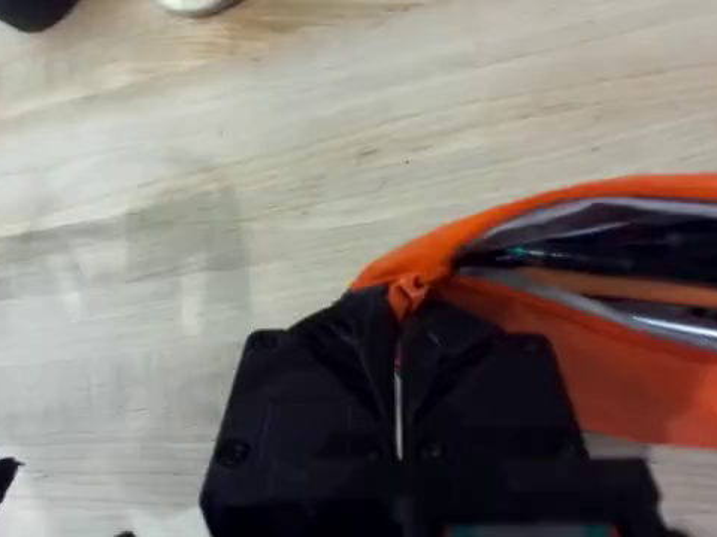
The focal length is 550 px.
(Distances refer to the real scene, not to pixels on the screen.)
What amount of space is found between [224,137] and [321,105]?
2.67 inches

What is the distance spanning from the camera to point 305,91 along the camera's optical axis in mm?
330

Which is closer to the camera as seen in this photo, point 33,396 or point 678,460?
point 678,460

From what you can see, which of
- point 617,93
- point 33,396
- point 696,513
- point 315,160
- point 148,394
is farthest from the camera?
point 33,396

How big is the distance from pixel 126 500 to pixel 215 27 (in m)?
0.302

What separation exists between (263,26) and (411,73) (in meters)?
0.109

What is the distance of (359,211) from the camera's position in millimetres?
307

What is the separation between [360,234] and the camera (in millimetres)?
305

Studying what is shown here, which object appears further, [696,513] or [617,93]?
[617,93]

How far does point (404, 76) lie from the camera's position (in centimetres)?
30.8

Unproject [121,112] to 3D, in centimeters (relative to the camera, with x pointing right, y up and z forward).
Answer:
(-16.1, 10.7, 38.3)

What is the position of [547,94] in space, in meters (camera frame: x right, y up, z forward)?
(0.098, 0.090, 0.276)

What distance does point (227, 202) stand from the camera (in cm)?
34.1

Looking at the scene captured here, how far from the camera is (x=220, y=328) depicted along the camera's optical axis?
331 mm

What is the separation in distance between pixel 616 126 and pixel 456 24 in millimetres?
105

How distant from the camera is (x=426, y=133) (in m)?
0.298

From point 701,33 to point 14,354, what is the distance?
45.6 centimetres

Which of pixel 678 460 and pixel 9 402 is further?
pixel 9 402

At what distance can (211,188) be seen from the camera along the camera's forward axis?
0.347 m

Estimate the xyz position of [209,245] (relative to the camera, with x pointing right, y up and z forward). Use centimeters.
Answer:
(-9.0, 1.4, 34.2)

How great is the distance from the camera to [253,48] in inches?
13.76

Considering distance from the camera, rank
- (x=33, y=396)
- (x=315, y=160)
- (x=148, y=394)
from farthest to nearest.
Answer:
1. (x=33, y=396)
2. (x=148, y=394)
3. (x=315, y=160)

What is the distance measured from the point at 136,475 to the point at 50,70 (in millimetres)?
295
